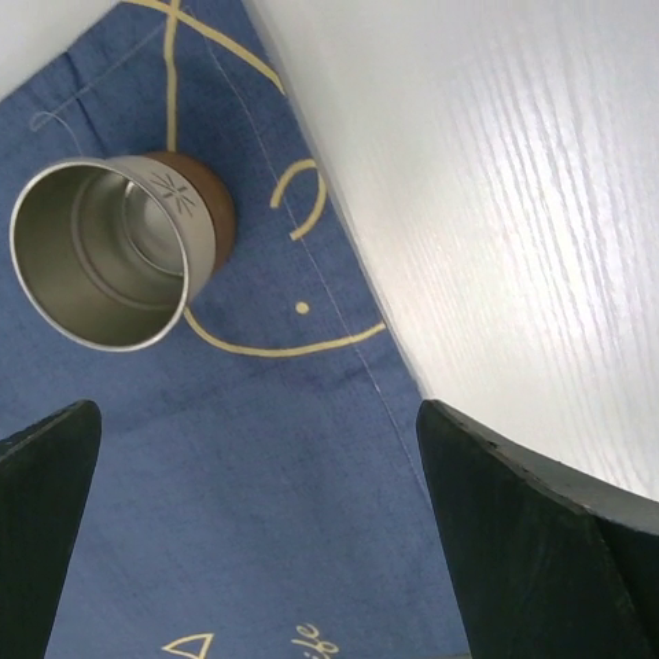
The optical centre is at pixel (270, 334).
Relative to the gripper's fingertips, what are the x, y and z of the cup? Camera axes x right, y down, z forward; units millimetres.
(-74, -69, 130)
